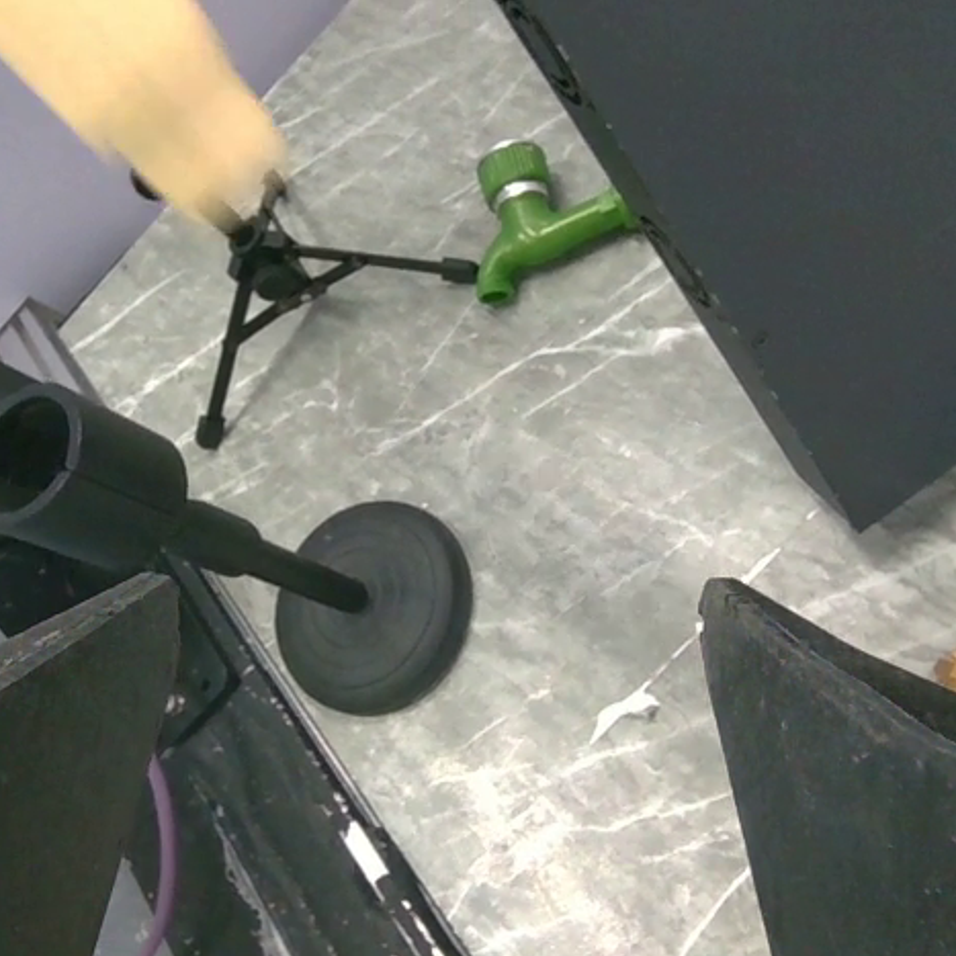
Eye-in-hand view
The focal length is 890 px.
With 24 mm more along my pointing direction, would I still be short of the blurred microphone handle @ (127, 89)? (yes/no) yes
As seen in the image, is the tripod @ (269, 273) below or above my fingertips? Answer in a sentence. In the image, the tripod @ (269, 273) is above the fingertips.
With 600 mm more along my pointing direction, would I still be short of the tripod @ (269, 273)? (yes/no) no
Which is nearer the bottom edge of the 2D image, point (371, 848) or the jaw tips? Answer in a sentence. Point (371, 848) is closer to the bottom edge than the jaw tips.
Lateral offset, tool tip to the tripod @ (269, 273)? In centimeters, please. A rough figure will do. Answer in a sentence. The lateral move that lines the hand up with the tripod @ (269, 273) is 11 cm to the left.
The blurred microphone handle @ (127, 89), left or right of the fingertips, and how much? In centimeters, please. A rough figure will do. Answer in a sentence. To be in line with the blurred microphone handle @ (127, 89), the fingertips should slide 5 cm to the left.
